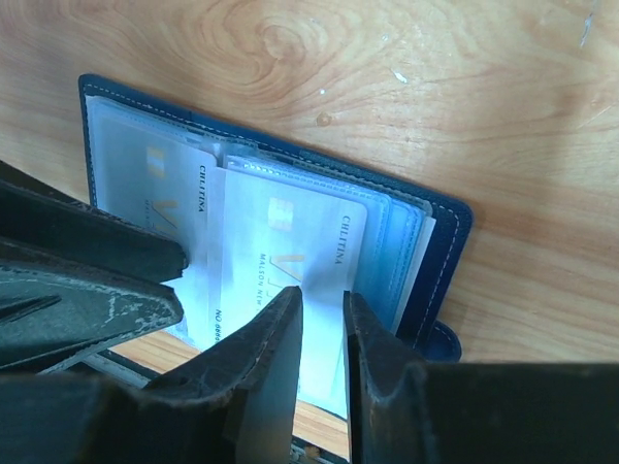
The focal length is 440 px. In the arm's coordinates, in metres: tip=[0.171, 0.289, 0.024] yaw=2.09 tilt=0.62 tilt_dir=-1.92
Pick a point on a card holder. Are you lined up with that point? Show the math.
Card holder: at (424, 332)
Where the gripper would land if lowered straight down: (324, 295)
Gap right in the image: about 0.034 m
Gap up in the image: about -0.009 m
Image right, in the arm's axes = (cos(yaw), sin(yaw)) = (cos(2.09), sin(2.09)) = (-0.496, 0.868)
Image up, in the arm's axes = (-sin(yaw), cos(yaw)) = (-0.868, -0.496)
Move = gap right * image right + gap up * image up = 0.034 * (-0.496, 0.868) + (-0.009) * (-0.868, -0.496) = (-0.009, 0.034) m
Target = tip + move = (0.171, 0.289) + (-0.009, 0.034) = (0.162, 0.323) m
Length of the move = sqrt((-0.009)^2 + 0.034^2) = 0.035 m
Lined up (within 0.02 m)? 0.035 >= 0.02, so no
